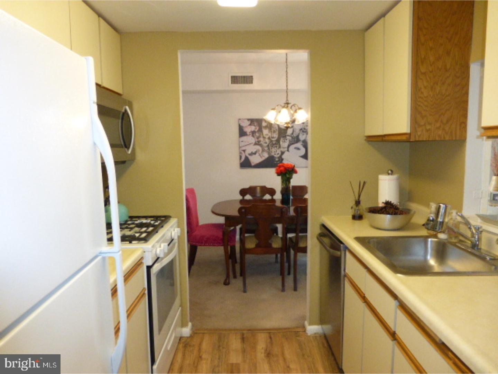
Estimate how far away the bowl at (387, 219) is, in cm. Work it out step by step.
Opposite edges: (365, 218), (414, 213)
Actual size ≈ 30.4 cm
Apparent size = √((414 - 365)² + (218 - 213)²) = 49 px
Focal length ≈ 360 px
Depth = focal length · actual size / apparent size = 360 · 30.4 / 49 = 223.3 cm
